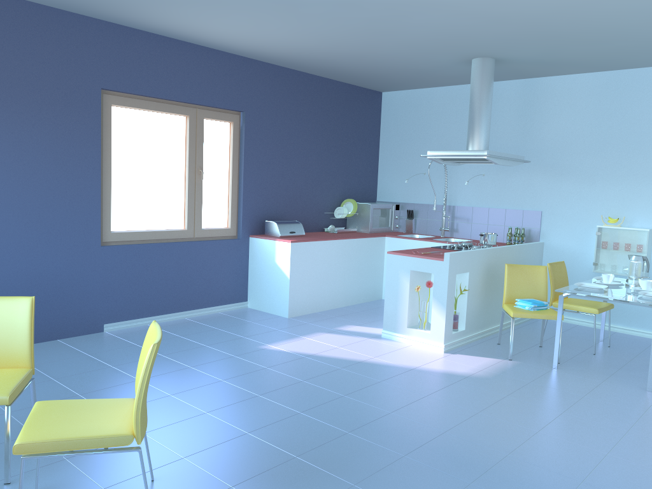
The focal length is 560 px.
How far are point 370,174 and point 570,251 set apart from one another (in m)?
2.58

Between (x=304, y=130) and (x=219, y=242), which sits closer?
(x=219, y=242)

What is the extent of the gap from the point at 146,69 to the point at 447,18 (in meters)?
2.48

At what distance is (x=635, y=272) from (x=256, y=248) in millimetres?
3444

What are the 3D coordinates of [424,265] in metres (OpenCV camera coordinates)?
(0.80, 0.17, 4.60)

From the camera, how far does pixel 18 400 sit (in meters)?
3.20

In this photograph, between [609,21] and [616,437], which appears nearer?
[616,437]

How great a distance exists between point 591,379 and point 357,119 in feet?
13.4

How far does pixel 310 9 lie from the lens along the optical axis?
12.9 feet

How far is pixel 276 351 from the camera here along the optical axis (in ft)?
14.3

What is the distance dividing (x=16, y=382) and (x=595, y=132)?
5311 millimetres

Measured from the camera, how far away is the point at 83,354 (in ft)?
13.4

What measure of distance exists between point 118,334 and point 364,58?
3.32 meters

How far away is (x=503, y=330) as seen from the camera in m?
5.33

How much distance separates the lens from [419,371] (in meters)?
4.03

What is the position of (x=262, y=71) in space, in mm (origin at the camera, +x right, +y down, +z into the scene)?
(-638, -1740, 5683)

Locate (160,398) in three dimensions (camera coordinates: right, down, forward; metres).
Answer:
(-0.97, 0.91, 3.32)

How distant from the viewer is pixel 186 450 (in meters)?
2.70

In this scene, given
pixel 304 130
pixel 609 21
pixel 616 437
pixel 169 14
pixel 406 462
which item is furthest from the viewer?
pixel 304 130

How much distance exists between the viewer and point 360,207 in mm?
6715

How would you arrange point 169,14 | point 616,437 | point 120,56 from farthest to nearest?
1. point 120,56
2. point 169,14
3. point 616,437

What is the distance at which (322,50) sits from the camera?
5105mm

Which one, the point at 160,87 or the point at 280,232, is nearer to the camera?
the point at 160,87
